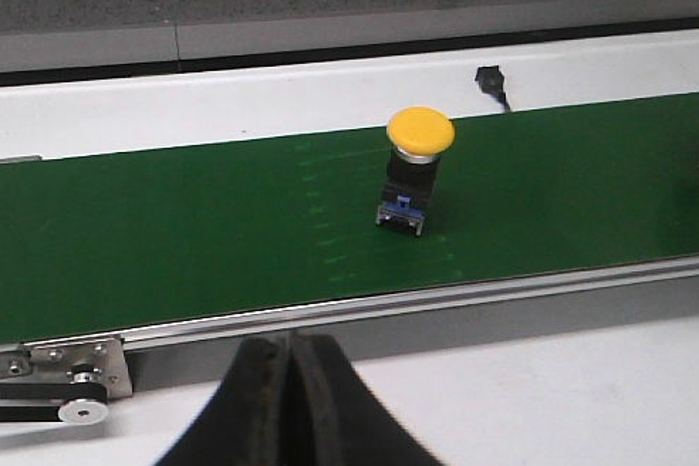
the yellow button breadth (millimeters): 35
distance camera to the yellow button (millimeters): 382
